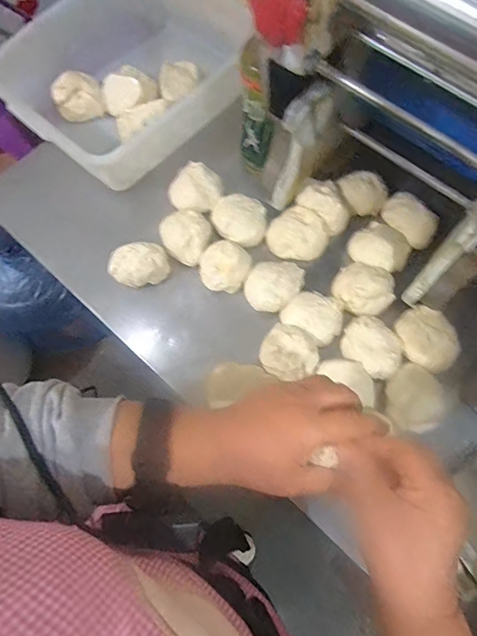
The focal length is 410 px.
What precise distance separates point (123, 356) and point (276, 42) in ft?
3.71

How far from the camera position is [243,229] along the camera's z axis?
0.56 meters

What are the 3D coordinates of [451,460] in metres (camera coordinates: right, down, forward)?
(0.250, 0.168, 0.483)

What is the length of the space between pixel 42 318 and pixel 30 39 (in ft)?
2.18

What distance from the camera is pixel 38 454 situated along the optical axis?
0.28 metres

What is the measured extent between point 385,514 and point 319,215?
0.39 metres

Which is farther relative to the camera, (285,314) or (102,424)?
(285,314)

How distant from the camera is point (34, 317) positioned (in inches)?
41.82

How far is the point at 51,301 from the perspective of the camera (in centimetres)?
104.5

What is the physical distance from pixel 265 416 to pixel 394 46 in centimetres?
32.0

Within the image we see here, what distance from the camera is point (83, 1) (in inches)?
24.18

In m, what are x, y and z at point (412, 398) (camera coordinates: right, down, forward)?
(0.198, 0.091, 0.468)

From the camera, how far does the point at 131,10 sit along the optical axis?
67.1 centimetres

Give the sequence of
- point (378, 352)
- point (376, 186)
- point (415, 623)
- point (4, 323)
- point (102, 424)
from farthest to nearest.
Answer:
1. point (4, 323)
2. point (376, 186)
3. point (378, 352)
4. point (102, 424)
5. point (415, 623)

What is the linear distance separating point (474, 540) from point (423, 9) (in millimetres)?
504

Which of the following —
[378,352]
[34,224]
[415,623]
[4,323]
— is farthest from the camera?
[4,323]

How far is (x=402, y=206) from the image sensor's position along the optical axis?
56.3 centimetres

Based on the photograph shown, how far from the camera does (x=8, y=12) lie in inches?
37.98

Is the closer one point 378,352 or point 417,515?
point 417,515

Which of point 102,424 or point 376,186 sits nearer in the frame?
point 102,424

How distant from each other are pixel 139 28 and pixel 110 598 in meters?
0.81

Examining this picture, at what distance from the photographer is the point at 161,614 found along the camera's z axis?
0.707 feet

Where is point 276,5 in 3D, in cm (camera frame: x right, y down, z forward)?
(2.6, -21.7, 28.7)
